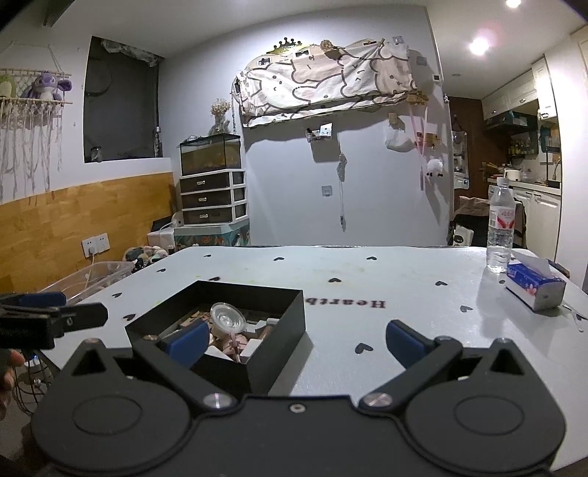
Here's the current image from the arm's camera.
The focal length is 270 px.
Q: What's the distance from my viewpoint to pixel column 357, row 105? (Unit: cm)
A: 120.4 cm
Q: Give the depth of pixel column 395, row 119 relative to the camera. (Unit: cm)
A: 120.0 cm
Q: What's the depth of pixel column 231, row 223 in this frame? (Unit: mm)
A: 1385 mm
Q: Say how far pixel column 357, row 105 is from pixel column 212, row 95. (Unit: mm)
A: 877 mm
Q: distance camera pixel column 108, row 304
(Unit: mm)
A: 517 mm
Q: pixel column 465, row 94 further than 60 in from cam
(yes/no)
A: yes
